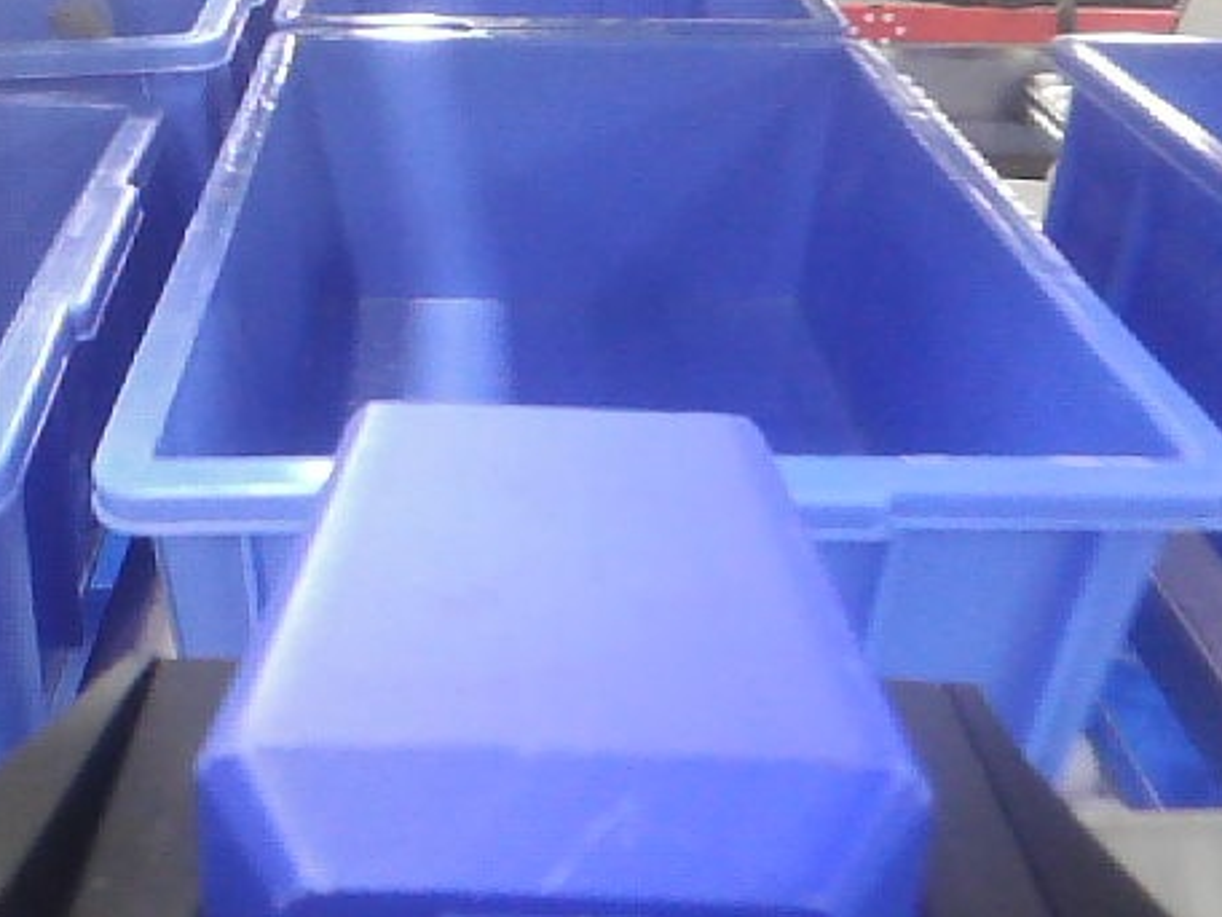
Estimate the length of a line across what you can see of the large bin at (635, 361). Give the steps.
True size ≈ 34.3 cm
Endpoints: (160, 302), (1219, 435)
Size in the image = sqrt((1219 - 160)^2 + (435 - 302)^2) = 1067 px
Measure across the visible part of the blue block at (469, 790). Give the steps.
True size ≈ 4.1 cm
Endpoints: (202, 790), (925, 790)
Size in the image = 925 - 202 = 723 px
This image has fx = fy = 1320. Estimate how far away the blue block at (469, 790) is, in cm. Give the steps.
Distance = focal length * true size / size in the image = 1320 * 4.1 / 723 = 7.5 cm
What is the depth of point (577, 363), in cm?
76.9
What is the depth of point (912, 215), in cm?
62.6
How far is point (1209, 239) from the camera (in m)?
0.61
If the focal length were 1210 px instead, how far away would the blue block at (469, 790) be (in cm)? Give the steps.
Distance = focal length * true size / size in the image = 1210 * 4.1 / 723 = 6.9 cm
